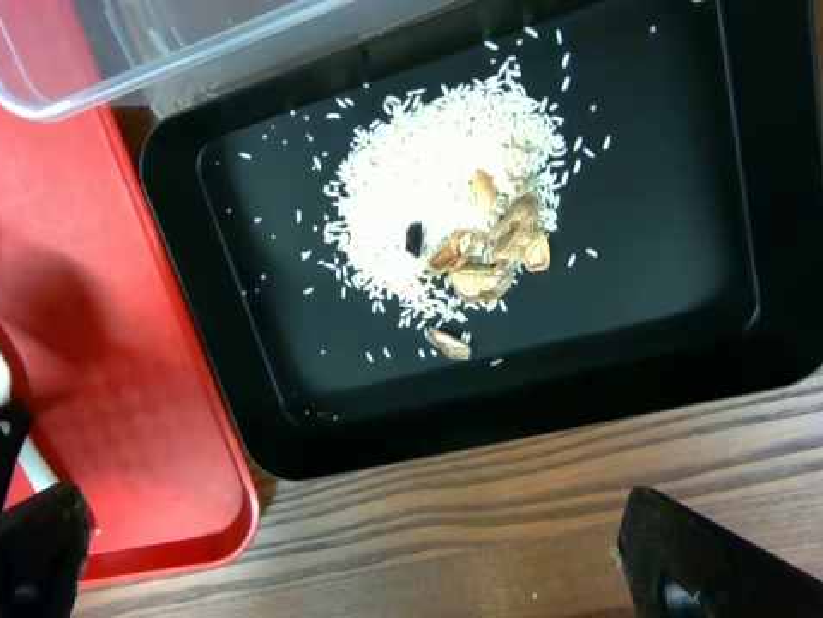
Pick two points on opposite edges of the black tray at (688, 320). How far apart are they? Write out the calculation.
Actual size ~ 27.2 cm
Edges: (181, 282), (822, 155)
Size in pixels = sqrt((822 - 181)**2 + (282 - 155)**2) = 653 px
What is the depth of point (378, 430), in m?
0.305
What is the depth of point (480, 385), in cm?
29.4
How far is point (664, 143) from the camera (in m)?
0.249
